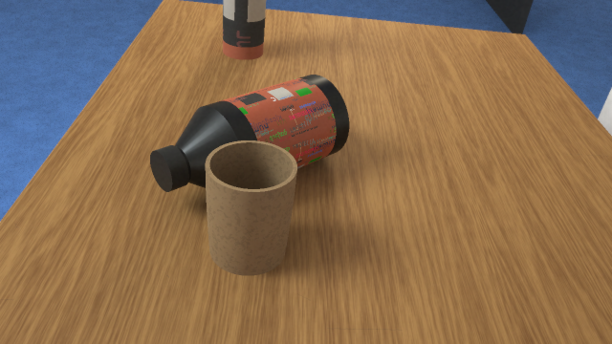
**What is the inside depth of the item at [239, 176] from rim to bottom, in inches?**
2.5

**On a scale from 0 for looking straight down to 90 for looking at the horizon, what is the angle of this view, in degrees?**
56

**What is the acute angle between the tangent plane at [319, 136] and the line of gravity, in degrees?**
12

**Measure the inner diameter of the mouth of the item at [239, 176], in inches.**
2.0

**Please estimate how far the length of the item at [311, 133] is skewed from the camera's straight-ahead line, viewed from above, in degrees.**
45

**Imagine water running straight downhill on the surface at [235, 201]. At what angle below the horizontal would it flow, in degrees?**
89

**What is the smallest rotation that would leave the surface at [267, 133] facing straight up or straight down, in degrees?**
51

